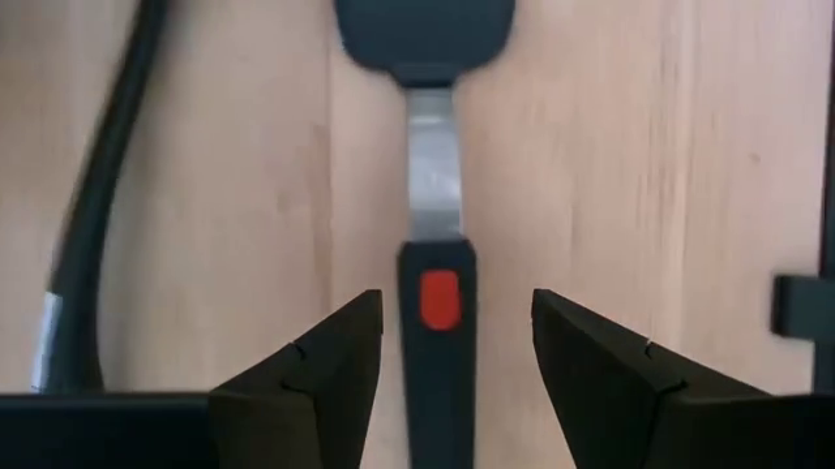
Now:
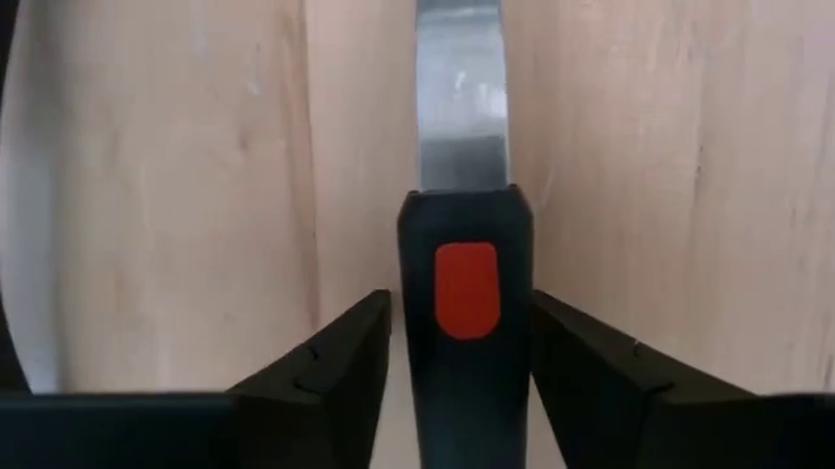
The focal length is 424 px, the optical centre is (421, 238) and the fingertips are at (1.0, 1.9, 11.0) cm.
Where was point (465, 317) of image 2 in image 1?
[438, 317]
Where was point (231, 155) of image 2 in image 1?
[272, 212]
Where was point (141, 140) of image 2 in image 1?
[207, 201]
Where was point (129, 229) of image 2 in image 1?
[190, 260]
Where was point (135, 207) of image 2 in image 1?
[196, 245]
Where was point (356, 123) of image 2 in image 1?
[364, 192]
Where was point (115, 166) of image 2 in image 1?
[185, 217]
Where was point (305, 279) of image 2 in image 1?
[322, 293]
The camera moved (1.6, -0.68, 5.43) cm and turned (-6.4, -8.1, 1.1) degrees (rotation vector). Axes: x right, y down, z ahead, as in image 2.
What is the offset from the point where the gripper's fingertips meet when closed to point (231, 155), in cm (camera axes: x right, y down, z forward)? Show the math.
In image 1: (272, 212)
Lens distortion: small
Corrected for the turn = (272, 212) rotated by (6.4, 8.1, -1.1) degrees = (334, 168)
Shift in x = 334 - 231 = 103 px
Pixels from centre = 334 - 421 = -87 px
Depth = (focal length · move right - pixels from centre · move ahead) / shift = (424 · 1.6 - (-87) · 5.43) / 103 = (678.4 - (-472.41)) / 103 = 1150.81 / 103 = 11.2 cm
Right of the camera = (x - centre x) · depth / focal length = (231 - 421) · 11.2 / 424 = -5.0 cm
Down from the camera = (y - centre y) · depth / focal length = (155 - 238) · 11.2 / 424 = -2.2 cm
Offset = (right, down, depth) - fingertips = (-5.0, -2.2, 11.2) - (1.0, 1.9, 11.0) = (-6.0, -4.1, 0.2) cm
Is that point where the fingertips would close? no
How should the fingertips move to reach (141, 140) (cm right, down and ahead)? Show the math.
In image 1: (207, 201)
Lens distortion: small
Corrected for the turn = (207, 201) rotated by (6.4, 8.1, -1.1) degrees = (274, 160)
Shift in x = 274 - 141 = 133 px
Pixels from centre = 274 - 421 = -147 px
Depth = (focal length · move right - pixels from centre · move ahead) / shift = (424 · 1.6 - (-147) · 5.43) / 133 = (678.4 - (-798.21)) / 133 = 1476.61 / 133 = 11.1 cm
Right of the camera = (x - centre x) · depth / focal length = (141 - 421) · 11.1 / 424 = -7.3 cm
Down from the camera = (y - centre y) · depth / focal length = (140 - 238) · 11.1 / 424 = -2.6 cm
Offset = (right, down, depth) - fingertips = (-7.3, -2.6, 11.1) - (1.0, 1.9, 11.0) = (-8.3, -4.5, 0.1) cm
Is that point where the fingertips would close? no
